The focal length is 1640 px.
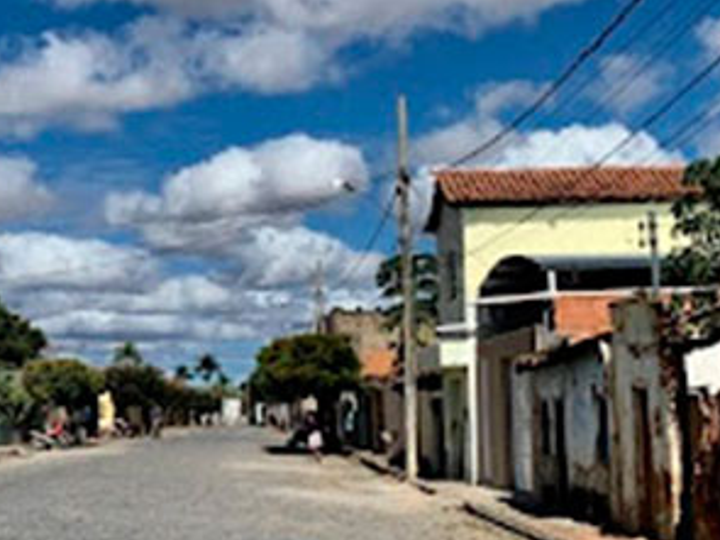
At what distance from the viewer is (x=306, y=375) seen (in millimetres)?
75531

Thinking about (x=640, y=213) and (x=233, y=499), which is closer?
(x=233, y=499)

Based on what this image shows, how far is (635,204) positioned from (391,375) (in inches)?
861

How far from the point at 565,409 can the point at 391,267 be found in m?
48.0

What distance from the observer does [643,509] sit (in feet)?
76.0

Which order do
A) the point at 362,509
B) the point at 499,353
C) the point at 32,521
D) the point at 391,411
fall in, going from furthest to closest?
the point at 391,411 > the point at 499,353 > the point at 362,509 > the point at 32,521

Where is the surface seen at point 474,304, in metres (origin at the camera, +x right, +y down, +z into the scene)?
(2.88, 0.88, 42.37)

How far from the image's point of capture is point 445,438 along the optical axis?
48.6 metres

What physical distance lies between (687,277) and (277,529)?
1375cm

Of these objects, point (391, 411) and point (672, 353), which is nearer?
point (672, 353)

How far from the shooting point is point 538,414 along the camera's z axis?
110 ft

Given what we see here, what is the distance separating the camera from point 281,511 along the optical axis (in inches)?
1205

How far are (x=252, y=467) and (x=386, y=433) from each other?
16.1 m

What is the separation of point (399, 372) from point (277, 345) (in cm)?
1894

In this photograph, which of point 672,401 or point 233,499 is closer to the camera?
point 672,401

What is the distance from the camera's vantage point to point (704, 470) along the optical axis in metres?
19.2

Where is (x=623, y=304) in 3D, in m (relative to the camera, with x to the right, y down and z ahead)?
(3.71, 0.49, 23.96)

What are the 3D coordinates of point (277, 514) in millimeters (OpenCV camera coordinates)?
(-1504, 4435, 29762)

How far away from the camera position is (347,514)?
30645 millimetres

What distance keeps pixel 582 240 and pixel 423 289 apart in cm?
3060

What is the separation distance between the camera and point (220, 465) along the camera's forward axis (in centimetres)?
5513

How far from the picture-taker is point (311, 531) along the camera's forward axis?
25733 millimetres

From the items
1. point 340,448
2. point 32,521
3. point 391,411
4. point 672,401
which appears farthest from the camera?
point 340,448
